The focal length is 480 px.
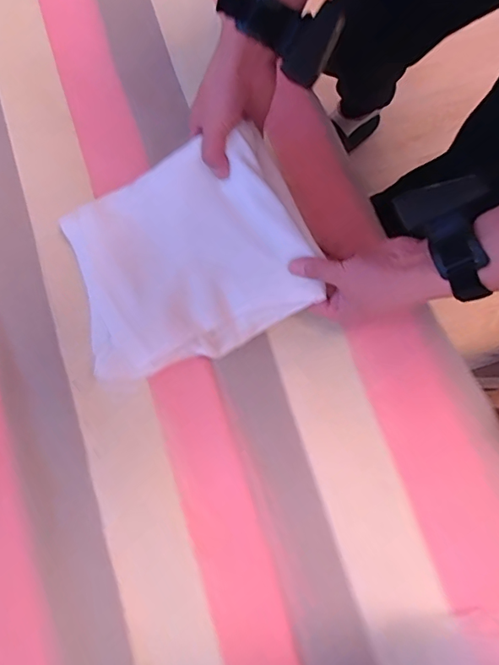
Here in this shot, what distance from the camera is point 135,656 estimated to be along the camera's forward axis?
1.669ft

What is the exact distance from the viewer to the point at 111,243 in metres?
0.481

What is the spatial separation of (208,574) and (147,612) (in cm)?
6.8

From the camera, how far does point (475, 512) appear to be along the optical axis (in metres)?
0.552

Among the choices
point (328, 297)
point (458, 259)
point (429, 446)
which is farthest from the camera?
point (429, 446)

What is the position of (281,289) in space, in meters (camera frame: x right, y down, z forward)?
(0.030, -0.051, 0.495)

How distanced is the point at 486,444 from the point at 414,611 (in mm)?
183

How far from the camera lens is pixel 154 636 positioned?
0.511m

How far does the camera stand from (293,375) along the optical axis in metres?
0.564

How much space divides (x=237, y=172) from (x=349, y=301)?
16.6 cm

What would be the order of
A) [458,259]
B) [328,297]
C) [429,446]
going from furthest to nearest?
[429,446] → [328,297] → [458,259]

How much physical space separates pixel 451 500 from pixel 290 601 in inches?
7.51

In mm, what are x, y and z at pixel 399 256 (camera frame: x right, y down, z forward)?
(129, -73, 432)

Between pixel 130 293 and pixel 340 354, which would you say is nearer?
pixel 130 293

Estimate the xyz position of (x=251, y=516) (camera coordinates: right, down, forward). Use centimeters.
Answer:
(-0.3, 18.1, 53.9)

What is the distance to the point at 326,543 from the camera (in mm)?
537

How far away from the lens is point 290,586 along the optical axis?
0.523 m

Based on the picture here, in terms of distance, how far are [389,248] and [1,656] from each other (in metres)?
0.517

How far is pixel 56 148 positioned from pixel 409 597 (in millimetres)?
624

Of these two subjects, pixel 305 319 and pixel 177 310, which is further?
pixel 305 319

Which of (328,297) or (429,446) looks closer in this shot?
(328,297)

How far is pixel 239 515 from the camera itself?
1.764 ft

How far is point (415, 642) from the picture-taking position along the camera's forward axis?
0.506 m
